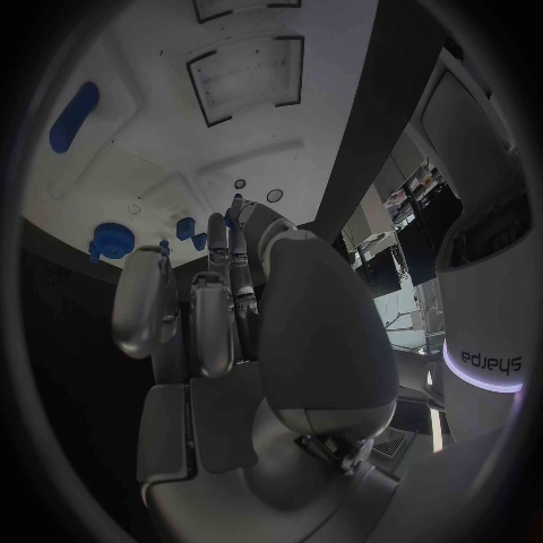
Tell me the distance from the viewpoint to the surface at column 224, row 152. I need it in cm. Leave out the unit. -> 12.3
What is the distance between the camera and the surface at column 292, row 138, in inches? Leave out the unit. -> 5.0
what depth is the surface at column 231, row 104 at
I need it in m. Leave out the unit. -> 0.075
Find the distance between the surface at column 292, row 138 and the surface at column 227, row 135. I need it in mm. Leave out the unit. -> 62
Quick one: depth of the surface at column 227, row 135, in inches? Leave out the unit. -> 4.3
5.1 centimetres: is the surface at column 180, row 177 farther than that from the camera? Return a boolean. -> True
